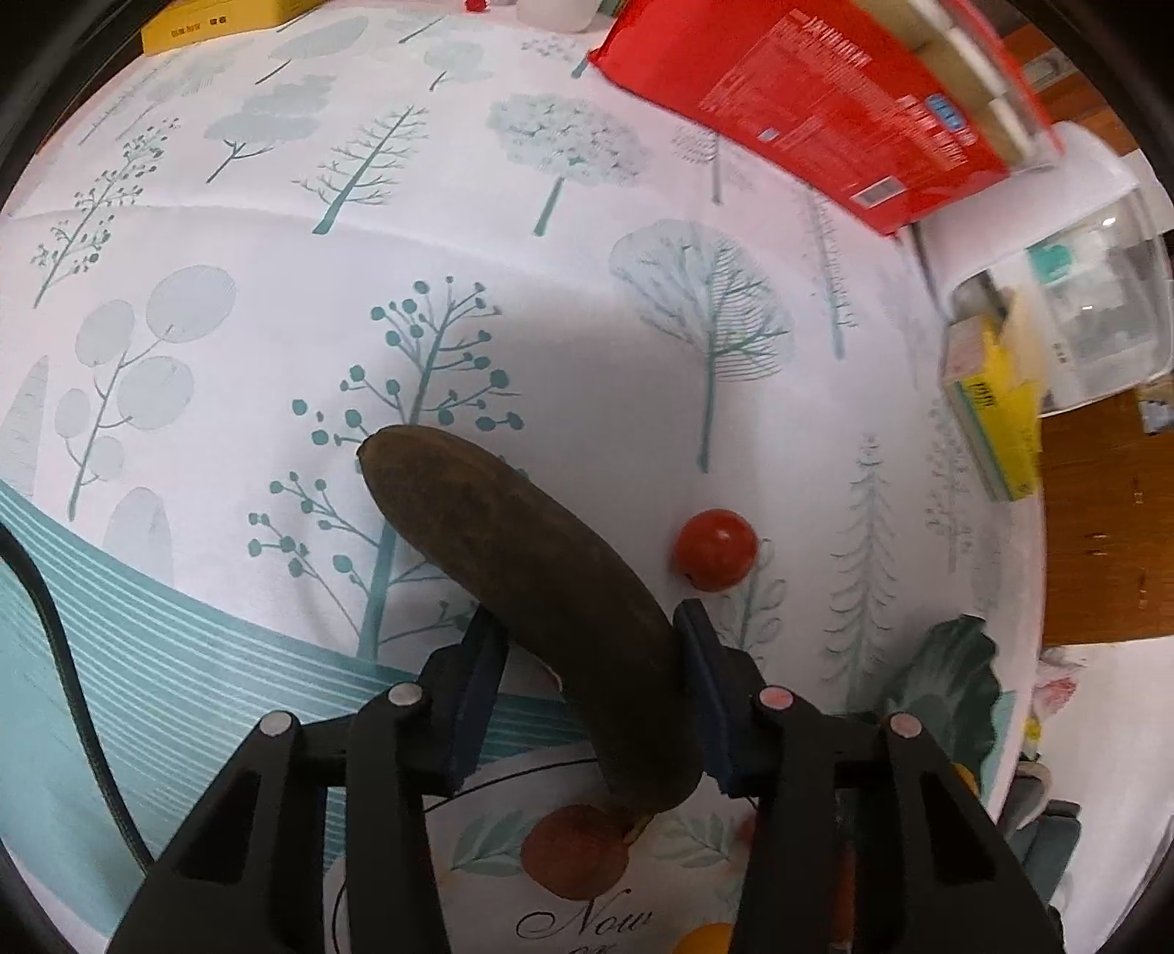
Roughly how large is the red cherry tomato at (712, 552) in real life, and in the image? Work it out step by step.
Physical size ~ 2.6 cm
Edges: (689, 580), (742, 518)
Apparent size = sqrt((742 - 689)**2 + (580 - 518)**2) = 82 px
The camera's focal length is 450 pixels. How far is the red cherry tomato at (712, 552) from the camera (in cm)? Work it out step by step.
Depth = focal length * physical size / apparent size = 450 * 2.6 / 82 = 14.3 cm
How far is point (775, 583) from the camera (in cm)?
16.8
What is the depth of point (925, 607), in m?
0.211
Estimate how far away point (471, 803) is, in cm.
11.5
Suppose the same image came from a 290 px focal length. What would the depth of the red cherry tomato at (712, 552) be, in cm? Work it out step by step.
Depth = focal length * physical size / apparent size = 290 * 2.6 / 82 = 9.2 cm
